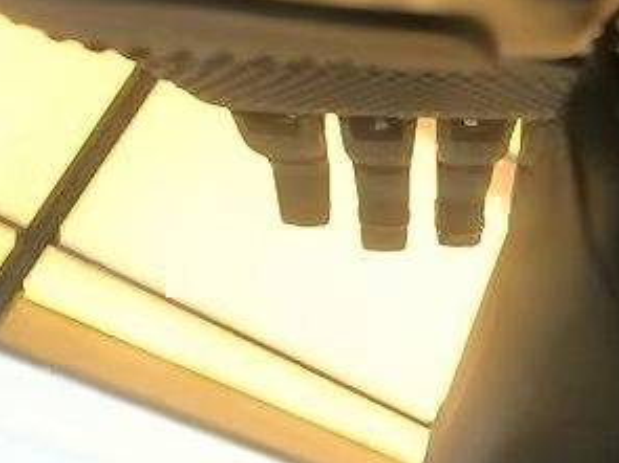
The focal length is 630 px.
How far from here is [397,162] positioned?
0.380 feet

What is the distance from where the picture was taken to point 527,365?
0.056 m

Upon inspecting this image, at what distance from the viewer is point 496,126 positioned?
0.311 feet

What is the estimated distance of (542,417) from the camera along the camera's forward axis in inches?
2.17

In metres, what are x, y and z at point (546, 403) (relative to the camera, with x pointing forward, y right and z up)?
(0.054, 0.021, -0.016)

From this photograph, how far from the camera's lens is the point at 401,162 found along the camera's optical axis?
0.382 feet

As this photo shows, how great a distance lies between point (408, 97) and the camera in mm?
79

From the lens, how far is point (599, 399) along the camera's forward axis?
4.9 cm

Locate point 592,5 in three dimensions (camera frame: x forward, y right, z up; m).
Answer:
(0.053, 0.024, 0.019)

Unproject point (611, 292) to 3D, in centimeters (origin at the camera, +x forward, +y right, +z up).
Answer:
(4.7, 2.4, -0.5)

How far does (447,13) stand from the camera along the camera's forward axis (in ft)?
0.191

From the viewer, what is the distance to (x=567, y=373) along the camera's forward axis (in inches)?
2.04
